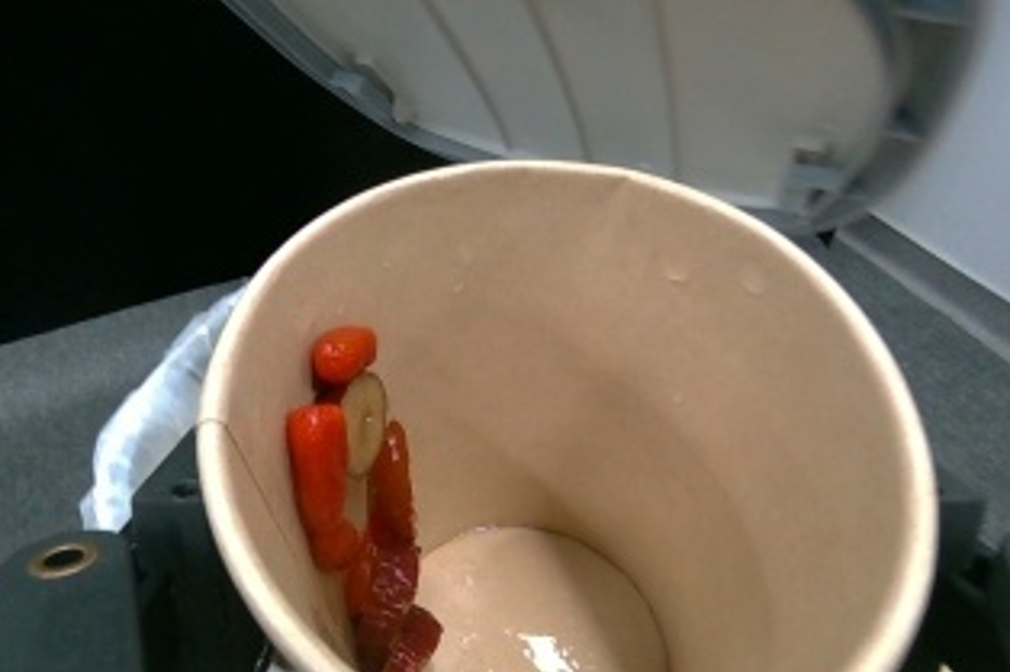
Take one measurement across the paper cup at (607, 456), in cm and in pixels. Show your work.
Real span ≈ 7.3 cm
Edges: (201, 456), (927, 456)
Span in the image = 927 - 201 = 726 px
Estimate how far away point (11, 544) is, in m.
1.190
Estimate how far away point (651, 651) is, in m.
0.148
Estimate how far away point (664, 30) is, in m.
0.181
